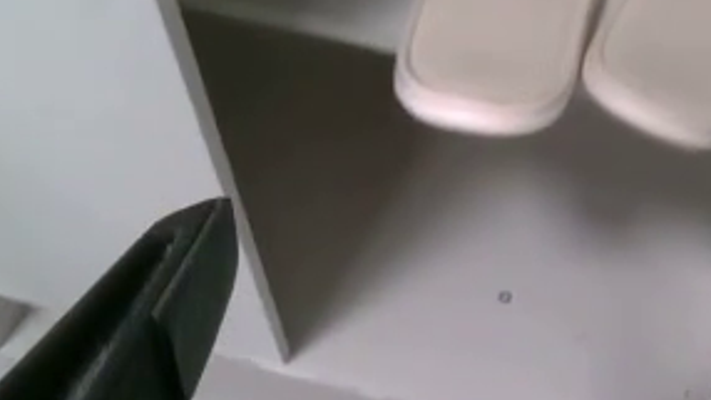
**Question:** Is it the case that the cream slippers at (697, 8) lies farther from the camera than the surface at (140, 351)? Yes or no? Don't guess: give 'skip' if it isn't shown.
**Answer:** yes

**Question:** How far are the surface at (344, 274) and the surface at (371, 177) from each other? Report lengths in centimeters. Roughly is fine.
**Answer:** It's about 7 centimetres.

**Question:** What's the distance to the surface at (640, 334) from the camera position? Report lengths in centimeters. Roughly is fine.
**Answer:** About 46 centimetres from the camera.

